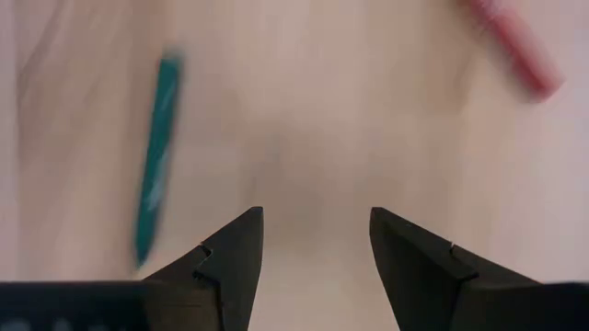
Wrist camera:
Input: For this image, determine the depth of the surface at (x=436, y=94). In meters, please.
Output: 0.121m or so.
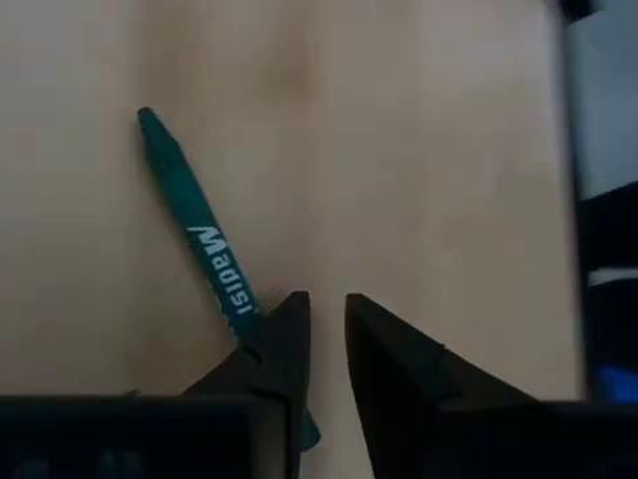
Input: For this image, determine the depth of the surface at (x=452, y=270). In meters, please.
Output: 0.149m or so.
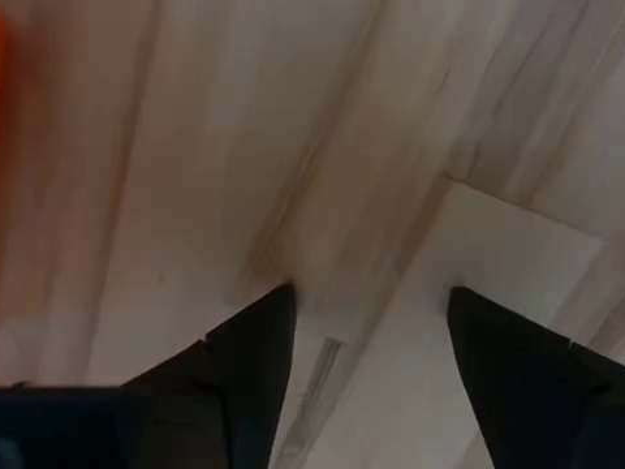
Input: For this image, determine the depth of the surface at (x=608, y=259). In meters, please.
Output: 0.093m or so.
